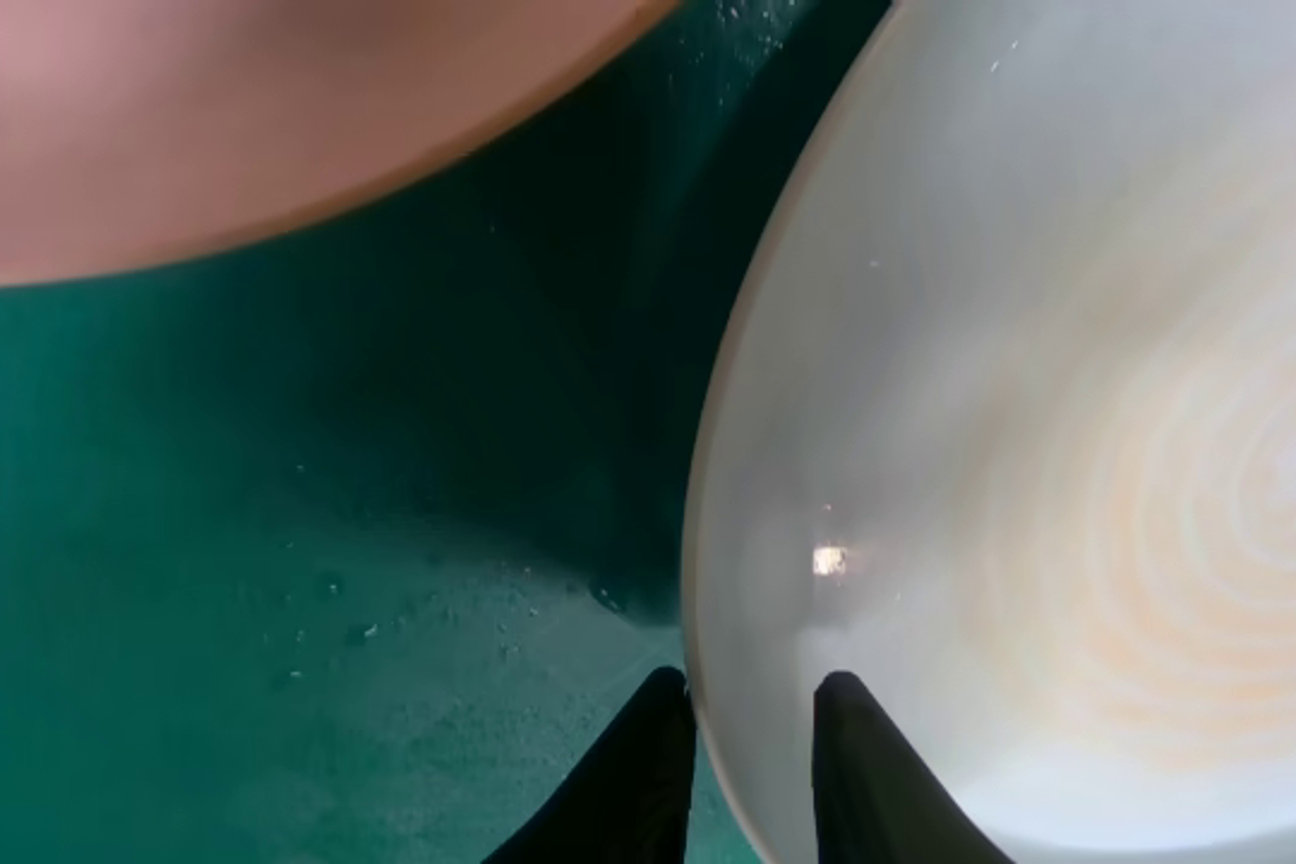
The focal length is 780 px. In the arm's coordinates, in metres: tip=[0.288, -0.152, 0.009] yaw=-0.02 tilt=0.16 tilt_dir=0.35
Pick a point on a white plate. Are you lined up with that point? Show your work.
White plate: pixel (1117, 380)
Going straight down, the gripper lands at: (736, 661)
Offset right in the image ≈ 0.050 m
Offset up in the image ≈ 0.035 m
Image right, in the arm's axes = (cos(yaw), sin(yaw)) = (cos(-0.02), sin(-0.02)) = (1.000, -0.020)
Image up, in the arm's axes = (-sin(yaw), cos(yaw)) = (0.020, 1.000)
Move = offset right × image right + offset up × image up = 0.050 × (1.000, -0.020) + 0.035 × (0.020, 1.000) = (0.051, 0.034) m
Goal = tip + move = (0.288, -0.152) + (0.051, 0.034) = (0.339, -0.118) m
Distance to move = √(0.051² + 0.034²) = 0.061 m
Lined up (within 0.02 m)? 0.061 ≥ 0.02, so no
